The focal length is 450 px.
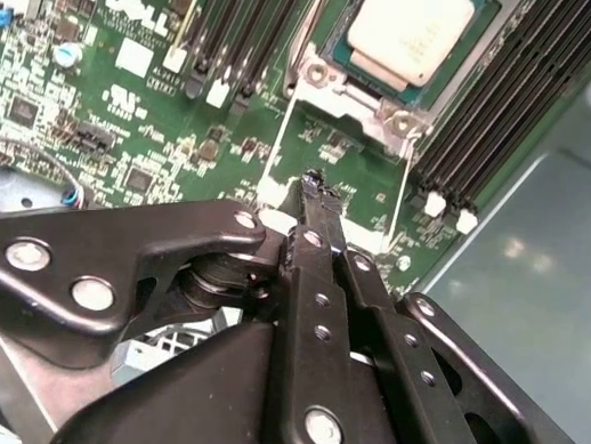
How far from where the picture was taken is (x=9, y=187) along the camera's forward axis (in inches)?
8.98

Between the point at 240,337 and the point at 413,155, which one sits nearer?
the point at 240,337

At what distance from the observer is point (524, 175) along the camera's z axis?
0.228 m

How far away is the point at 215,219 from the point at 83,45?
13.1cm

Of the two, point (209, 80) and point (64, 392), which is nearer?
point (64, 392)

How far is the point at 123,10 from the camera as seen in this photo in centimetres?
18.4

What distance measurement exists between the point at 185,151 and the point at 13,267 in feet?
0.512

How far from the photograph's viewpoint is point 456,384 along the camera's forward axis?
10.7 centimetres

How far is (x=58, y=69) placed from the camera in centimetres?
19.2

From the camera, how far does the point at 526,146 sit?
0.228 metres

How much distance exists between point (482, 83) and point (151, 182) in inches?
6.34

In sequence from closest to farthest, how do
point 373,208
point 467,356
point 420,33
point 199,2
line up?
point 467,356
point 199,2
point 420,33
point 373,208

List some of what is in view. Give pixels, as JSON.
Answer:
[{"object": "thin wire lever", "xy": [398, 204]}, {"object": "cpu cover", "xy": [281, 186]}]

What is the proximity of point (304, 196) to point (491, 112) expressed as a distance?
0.115 metres

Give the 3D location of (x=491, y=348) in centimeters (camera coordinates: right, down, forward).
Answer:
(8.6, 5.6, 20.1)

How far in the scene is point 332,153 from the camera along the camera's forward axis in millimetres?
221

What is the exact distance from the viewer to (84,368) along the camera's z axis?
67mm

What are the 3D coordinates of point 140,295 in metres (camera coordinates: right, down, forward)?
(-0.033, 0.015, 0.094)
